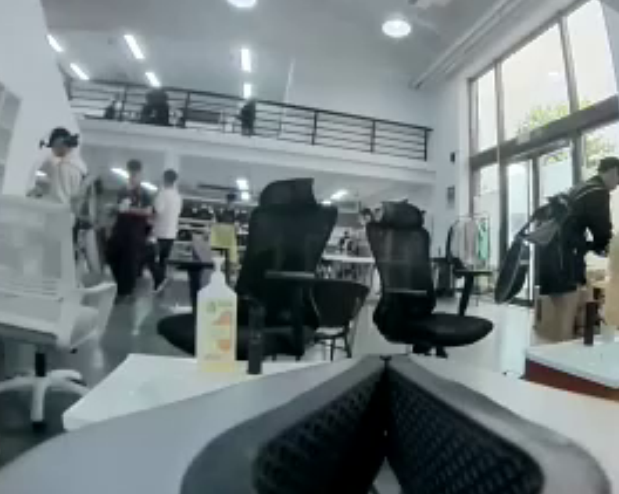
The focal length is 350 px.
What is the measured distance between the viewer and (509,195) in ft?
16.767

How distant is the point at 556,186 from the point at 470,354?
120.42 inches

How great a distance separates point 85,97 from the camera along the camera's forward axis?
20.171ft

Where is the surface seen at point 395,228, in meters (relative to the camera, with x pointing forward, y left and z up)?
(2.149, -0.523, 0.109)

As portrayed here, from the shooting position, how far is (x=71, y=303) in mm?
1343

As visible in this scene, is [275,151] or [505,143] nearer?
[505,143]

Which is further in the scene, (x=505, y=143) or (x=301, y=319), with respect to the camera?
(x=505, y=143)

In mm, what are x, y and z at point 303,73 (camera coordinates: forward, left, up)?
(6419, 201, 3343)

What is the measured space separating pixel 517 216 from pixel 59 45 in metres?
9.122

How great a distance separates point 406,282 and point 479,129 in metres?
5.117

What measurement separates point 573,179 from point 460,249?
6.973 ft

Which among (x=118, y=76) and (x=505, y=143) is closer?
(x=505, y=143)

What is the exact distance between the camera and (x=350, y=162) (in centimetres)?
650.2

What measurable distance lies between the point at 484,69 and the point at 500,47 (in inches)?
23.83

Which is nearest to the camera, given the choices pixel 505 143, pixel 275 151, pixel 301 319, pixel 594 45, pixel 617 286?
pixel 617 286

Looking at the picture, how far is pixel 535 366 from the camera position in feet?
3.710

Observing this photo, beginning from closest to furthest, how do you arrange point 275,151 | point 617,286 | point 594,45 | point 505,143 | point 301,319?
1. point 617,286
2. point 301,319
3. point 594,45
4. point 505,143
5. point 275,151

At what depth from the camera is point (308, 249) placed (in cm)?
167.4

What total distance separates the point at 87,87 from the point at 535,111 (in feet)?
26.353

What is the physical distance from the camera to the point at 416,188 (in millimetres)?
6783

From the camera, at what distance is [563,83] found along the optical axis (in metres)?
3.782

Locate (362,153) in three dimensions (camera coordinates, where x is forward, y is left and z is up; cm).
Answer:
(654.0, -97.8, 177.8)

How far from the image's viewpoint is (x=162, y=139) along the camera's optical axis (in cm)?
609.8
